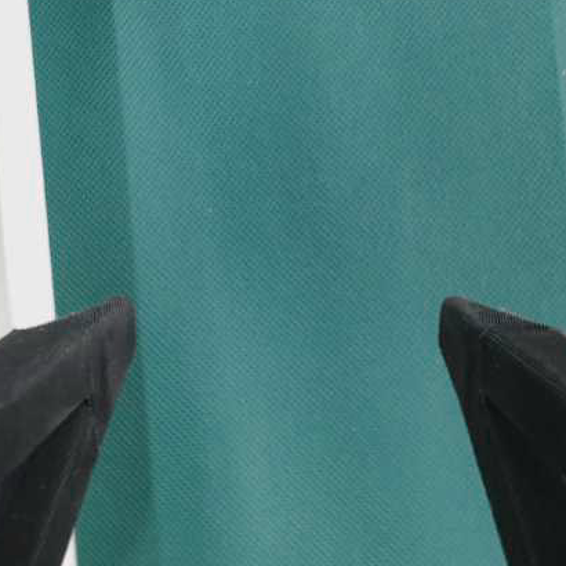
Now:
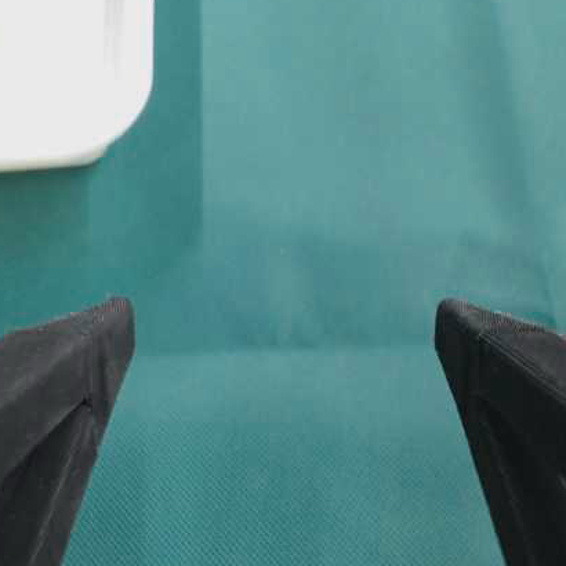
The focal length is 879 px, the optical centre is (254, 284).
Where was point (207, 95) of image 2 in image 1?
[162, 482]
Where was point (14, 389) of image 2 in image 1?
on the gripper
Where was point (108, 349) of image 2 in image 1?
on the gripper
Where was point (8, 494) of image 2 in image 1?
on the gripper
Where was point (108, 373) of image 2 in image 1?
on the gripper
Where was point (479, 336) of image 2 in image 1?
on the gripper
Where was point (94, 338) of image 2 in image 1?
on the gripper
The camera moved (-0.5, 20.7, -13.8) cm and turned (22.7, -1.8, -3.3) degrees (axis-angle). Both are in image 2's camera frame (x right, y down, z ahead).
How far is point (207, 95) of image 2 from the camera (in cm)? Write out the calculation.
Match in image 1: (162, 482)
Lens distortion: small
Without the rotation = (162, 482) rotated by (-22.7, 1.8, 3.3) degrees = (150, 900)
Shift in y = 900 - 95 = 805 px
Pixels from centre = 900 - 284 = 616 px
Depth = (focal length · move down - pixels from centre · move ahead) / shift = (879 · 20.7 - 616 · (-13.8)) / 805 = (18195.3 - (-8500.8)) / 805 = 26696.1 / 805 = 33.2 cm
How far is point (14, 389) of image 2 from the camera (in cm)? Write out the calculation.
Match in image 1: it moves with the camera, so can't triangulate
Depth by eye ≈ 11.0 cm
